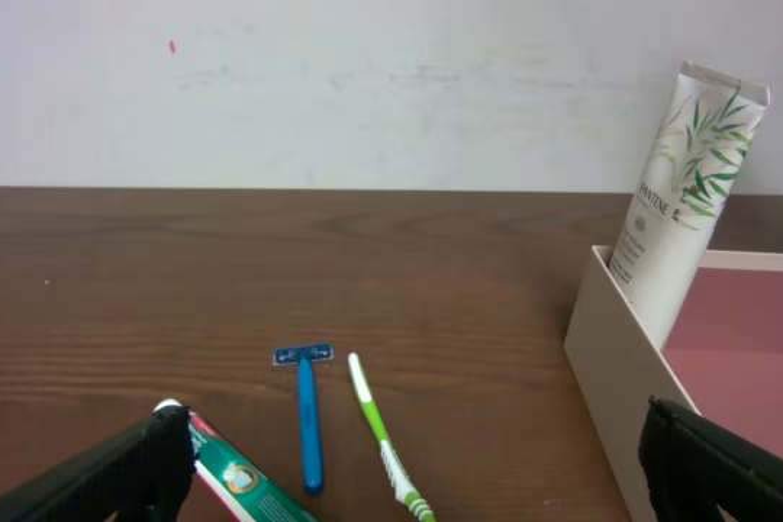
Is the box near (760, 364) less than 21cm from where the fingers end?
no

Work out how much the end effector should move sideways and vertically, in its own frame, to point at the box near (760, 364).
You'd move 27.4cm to the right and 15.9cm down.

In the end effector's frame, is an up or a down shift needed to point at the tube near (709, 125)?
Go up.

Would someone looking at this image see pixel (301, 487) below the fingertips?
Yes.

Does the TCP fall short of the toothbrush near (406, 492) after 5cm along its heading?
yes

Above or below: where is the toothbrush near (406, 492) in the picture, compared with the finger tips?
The toothbrush near (406, 492) appears below the finger tips in the picture.

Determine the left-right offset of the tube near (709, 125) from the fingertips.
Around 15.0cm to the right.

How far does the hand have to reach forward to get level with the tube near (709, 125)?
16.8cm from the fingertips.

